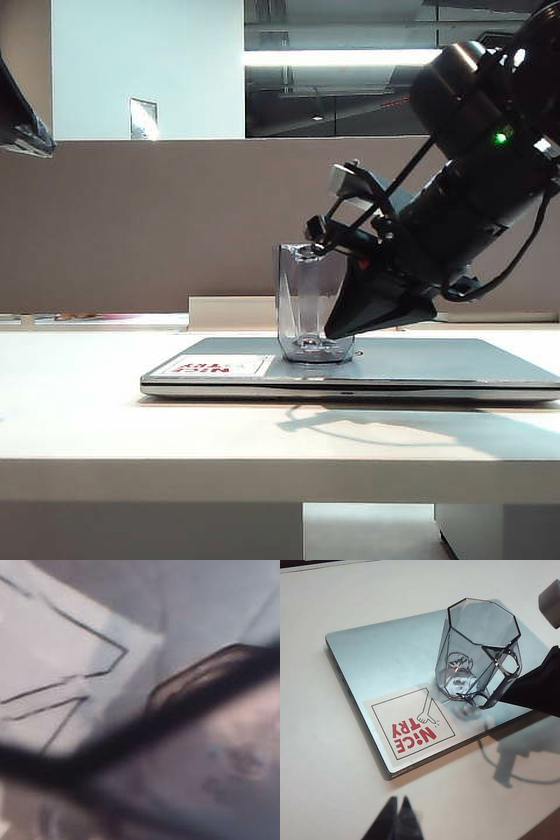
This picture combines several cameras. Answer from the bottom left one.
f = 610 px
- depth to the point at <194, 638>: 0.162 metres.
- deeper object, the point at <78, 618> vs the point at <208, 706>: The point at <78, 618>.
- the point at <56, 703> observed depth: 0.166 metres.
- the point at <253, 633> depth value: 0.157 metres.
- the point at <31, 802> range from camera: 0.154 metres.
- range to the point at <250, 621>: 0.159 metres.
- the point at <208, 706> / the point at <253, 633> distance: 0.024 metres.
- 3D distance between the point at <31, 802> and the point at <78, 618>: 0.055 metres.
